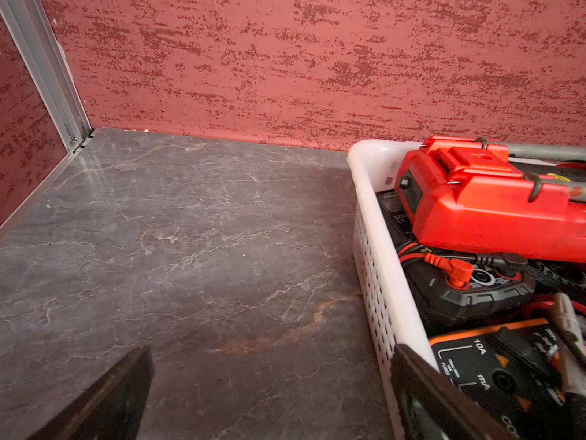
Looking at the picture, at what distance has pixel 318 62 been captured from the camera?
0.363 meters

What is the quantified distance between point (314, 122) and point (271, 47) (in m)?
0.128

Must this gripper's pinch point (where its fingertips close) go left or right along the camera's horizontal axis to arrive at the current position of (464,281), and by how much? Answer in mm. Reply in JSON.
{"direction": "right", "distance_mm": 112}

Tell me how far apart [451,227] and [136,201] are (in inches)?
12.02

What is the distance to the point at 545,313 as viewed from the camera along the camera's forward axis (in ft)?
0.519

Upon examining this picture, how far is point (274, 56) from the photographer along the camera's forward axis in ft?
1.154

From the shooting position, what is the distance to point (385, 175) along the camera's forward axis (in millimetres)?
251

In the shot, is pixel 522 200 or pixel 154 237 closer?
pixel 522 200

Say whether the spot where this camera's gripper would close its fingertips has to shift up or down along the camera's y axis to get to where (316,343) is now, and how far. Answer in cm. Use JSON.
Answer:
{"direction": "down", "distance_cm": 4.7}

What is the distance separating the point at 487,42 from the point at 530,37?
57 millimetres

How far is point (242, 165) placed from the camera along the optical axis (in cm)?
35.8

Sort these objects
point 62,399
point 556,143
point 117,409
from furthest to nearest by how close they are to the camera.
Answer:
point 556,143 > point 62,399 > point 117,409

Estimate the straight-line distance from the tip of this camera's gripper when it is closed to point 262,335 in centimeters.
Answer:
11.8

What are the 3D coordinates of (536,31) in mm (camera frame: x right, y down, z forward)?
(331, -242, 372)

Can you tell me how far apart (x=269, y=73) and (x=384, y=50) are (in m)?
0.165

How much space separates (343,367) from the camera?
0.665 ft

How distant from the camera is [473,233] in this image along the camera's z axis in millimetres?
165

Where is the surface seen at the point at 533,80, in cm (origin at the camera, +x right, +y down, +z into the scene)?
(36.9, -20.2, 41.9)

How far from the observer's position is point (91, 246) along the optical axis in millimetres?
227

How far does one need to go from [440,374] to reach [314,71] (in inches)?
15.07

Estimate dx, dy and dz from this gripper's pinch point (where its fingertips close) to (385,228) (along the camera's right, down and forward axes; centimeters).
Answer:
(6.6, -4.5, 6.5)

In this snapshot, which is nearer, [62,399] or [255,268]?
[62,399]

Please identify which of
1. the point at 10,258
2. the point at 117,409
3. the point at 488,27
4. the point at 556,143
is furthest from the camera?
the point at 556,143

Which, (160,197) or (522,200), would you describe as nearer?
(522,200)

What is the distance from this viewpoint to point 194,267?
0.765 ft

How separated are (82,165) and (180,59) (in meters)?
0.191

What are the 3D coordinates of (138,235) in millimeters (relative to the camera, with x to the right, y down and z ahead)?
(-163, 15, 245)
